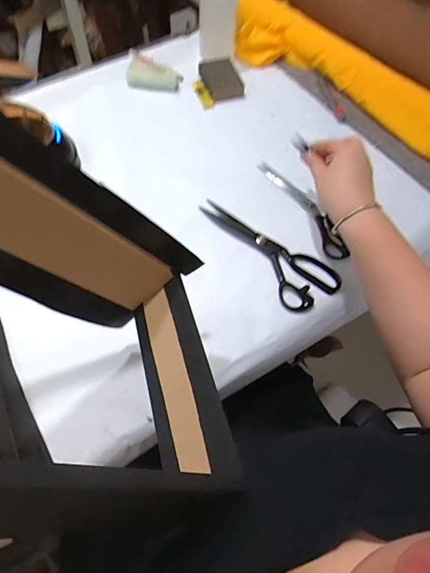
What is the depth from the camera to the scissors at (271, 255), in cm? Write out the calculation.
Opposite edges: (199, 209), (340, 287)
Physical size across the line of sight ≈ 25.7 cm
Apparent size = √((340 - 199)² + (287 - 209)²) = 161 px
Focal length ≈ 370 px
Distance from the camera = focal length · physical size / apparent size = 370 · 25.7 / 161 = 59.1 cm
